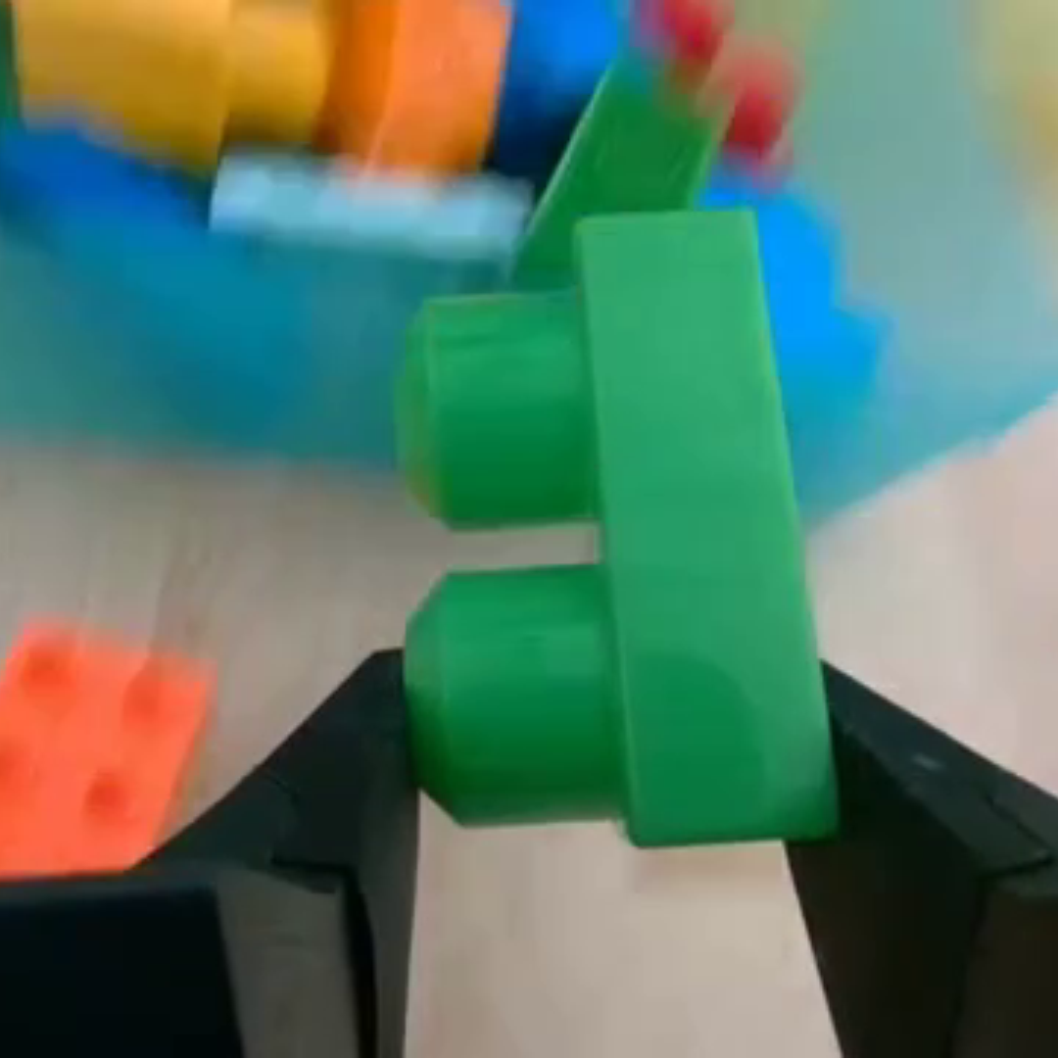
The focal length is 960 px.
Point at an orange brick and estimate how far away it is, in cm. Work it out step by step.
Position in the image: (424, 45)
Edges: (333, 86), (498, 86)
Size in the image = 498 − 333 = 165 px
Real size ≈ 3.5 cm
Depth = focal length × real size / size in the image = 960 × 3.5 / 165 = 20.4 cm
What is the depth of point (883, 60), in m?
0.249
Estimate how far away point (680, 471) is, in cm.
8.7
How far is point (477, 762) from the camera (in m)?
0.086
